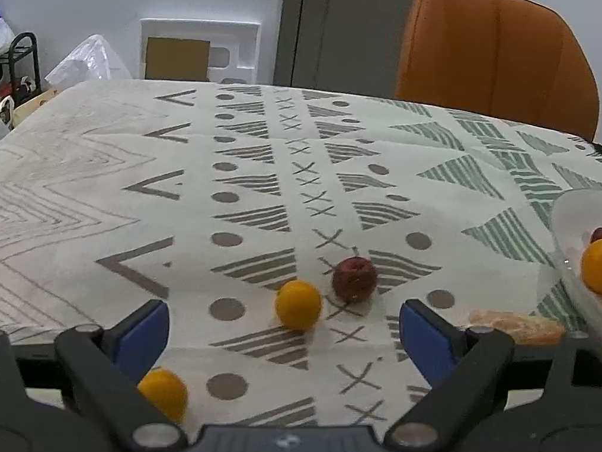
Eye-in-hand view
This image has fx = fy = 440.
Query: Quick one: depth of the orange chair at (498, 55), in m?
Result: 0.762
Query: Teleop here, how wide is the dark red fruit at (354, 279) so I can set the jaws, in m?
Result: 0.027
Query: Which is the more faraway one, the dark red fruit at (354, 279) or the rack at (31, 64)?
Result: rack
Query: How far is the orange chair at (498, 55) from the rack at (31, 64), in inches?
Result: 67.8
